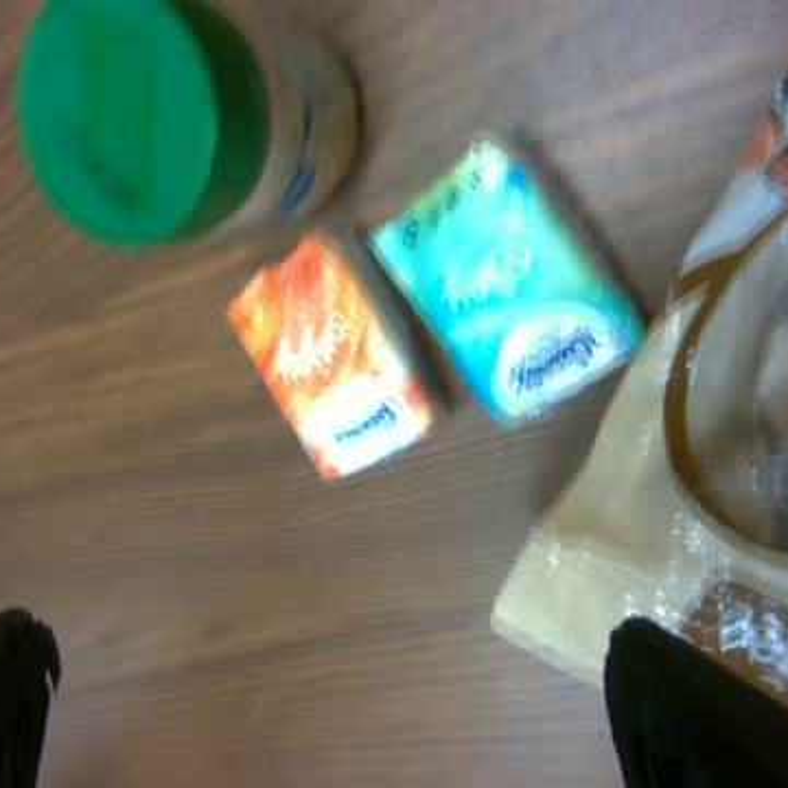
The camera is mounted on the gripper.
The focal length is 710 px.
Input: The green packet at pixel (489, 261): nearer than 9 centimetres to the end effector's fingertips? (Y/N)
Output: N.
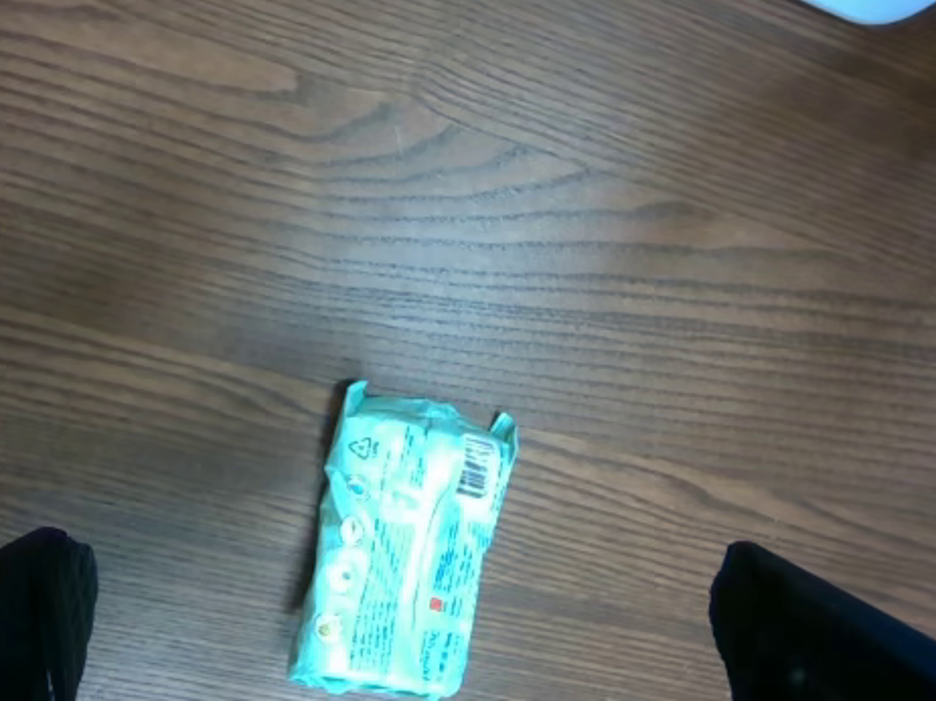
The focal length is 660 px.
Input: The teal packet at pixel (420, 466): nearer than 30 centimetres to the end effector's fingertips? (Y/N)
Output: Y.
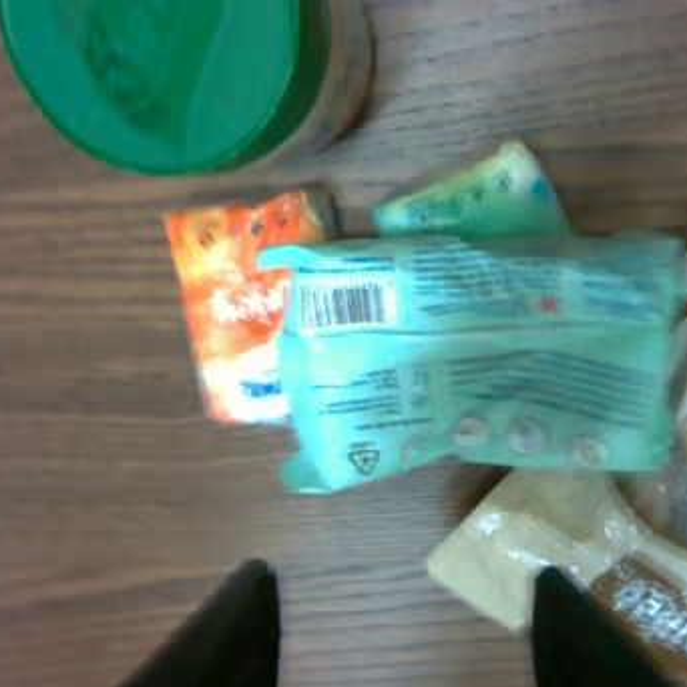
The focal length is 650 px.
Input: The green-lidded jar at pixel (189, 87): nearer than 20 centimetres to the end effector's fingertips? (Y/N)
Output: Y.
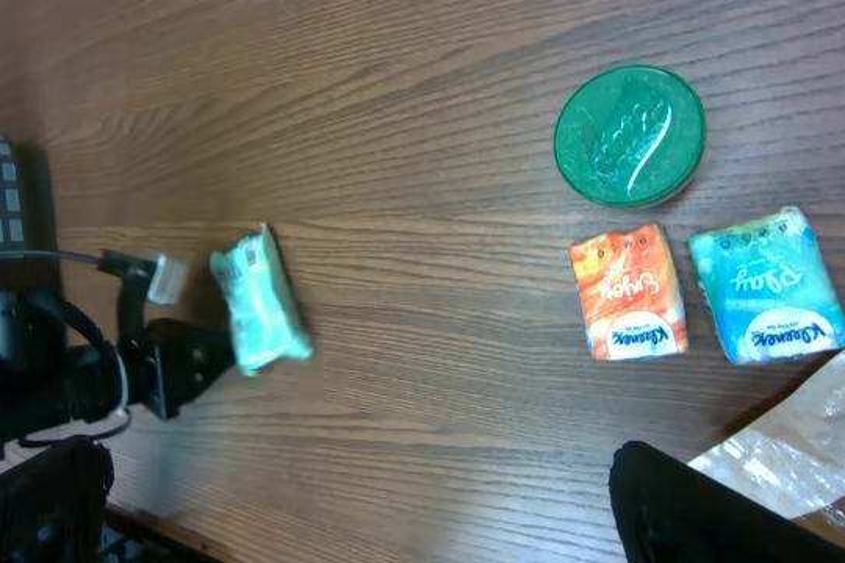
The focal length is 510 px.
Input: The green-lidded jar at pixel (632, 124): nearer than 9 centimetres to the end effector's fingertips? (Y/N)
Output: N.
